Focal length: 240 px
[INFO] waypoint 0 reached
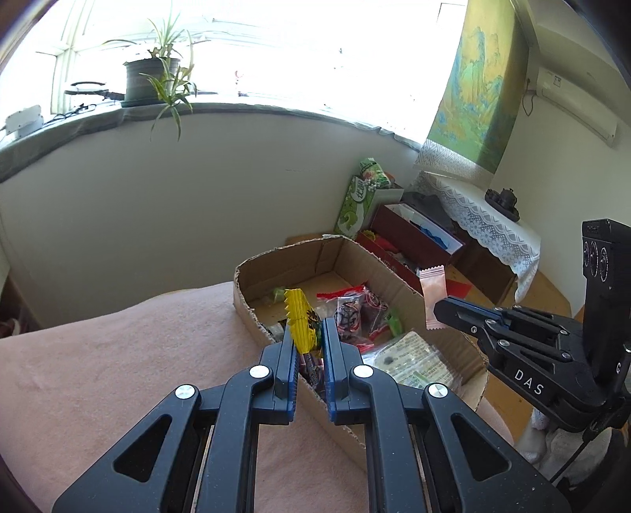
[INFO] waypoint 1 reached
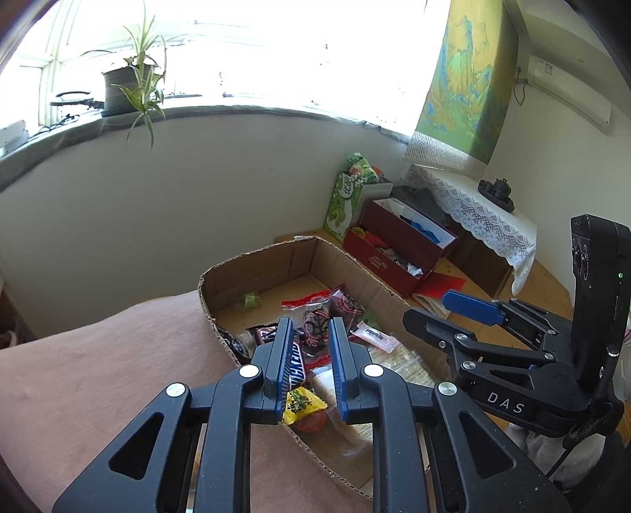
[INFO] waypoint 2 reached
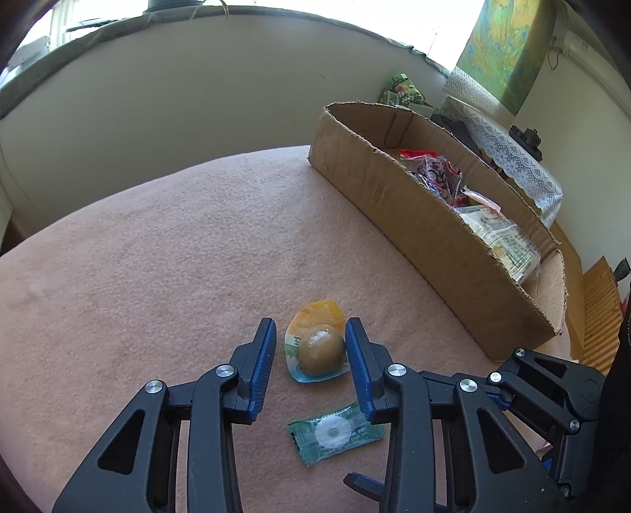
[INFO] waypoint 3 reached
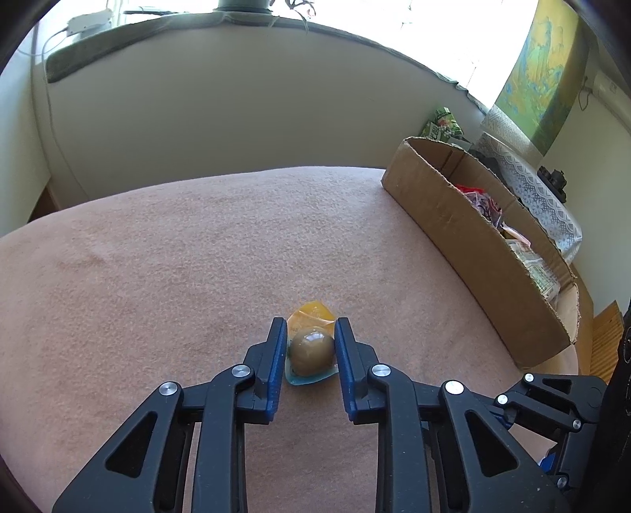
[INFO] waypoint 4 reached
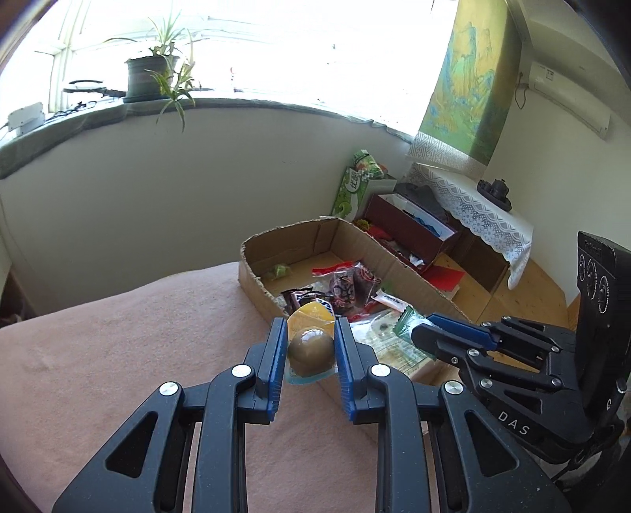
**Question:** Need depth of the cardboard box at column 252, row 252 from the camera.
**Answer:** 11.0in

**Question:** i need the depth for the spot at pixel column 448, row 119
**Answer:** 37.4in

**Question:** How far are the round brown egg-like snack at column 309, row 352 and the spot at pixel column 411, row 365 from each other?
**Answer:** 6.0in

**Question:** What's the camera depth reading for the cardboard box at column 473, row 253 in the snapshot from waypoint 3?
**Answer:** 6.8in

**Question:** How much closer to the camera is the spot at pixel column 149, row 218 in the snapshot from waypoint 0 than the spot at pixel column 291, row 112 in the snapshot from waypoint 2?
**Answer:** 3.0in

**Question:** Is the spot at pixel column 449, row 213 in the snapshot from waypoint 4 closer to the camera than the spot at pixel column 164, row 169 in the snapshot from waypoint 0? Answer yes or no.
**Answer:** No

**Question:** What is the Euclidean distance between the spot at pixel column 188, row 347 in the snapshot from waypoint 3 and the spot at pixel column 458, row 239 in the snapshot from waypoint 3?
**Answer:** 8.7in

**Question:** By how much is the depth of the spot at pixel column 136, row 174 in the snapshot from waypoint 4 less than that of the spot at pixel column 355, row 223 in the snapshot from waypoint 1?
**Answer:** 16.2in

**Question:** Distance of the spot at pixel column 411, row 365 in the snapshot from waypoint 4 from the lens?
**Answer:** 8.2in

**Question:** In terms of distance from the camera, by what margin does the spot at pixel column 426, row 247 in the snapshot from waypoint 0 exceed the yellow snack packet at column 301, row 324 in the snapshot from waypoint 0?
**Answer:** 24.4in

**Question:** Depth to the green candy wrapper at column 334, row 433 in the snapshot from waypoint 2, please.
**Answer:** 3.9in

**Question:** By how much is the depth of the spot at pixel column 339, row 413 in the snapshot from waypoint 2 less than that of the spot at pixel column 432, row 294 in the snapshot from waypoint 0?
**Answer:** 2.5in

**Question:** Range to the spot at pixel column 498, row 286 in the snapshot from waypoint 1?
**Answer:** 39.9in

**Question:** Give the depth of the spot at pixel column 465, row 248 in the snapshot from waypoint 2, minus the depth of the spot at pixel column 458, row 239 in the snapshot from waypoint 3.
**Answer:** -2.3in

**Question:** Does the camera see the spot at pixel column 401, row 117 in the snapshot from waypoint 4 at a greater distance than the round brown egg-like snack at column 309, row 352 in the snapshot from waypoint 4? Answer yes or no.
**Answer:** Yes

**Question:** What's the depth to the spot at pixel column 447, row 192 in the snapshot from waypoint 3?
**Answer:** 7.0in

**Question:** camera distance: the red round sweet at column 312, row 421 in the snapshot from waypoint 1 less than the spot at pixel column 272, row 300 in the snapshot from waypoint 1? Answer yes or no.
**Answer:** Yes

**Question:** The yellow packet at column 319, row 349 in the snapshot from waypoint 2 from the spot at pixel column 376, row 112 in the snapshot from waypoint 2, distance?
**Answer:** 9.8in

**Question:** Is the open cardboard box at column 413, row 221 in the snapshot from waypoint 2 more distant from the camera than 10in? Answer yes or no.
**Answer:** No

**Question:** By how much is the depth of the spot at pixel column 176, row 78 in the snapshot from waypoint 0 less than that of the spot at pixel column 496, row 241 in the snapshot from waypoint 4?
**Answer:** 21.5in

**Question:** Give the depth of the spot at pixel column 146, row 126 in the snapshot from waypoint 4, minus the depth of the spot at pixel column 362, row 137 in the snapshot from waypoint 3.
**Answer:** -11.7in

